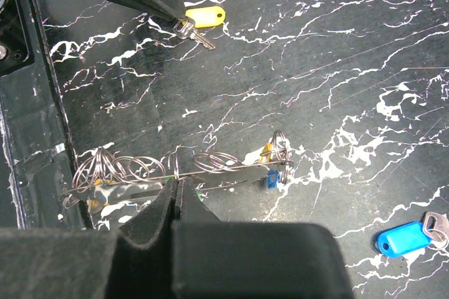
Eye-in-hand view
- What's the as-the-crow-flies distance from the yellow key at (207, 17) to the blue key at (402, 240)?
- 29.2 cm
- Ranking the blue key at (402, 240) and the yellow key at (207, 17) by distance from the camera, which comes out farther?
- the yellow key
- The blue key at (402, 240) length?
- 4.1 cm
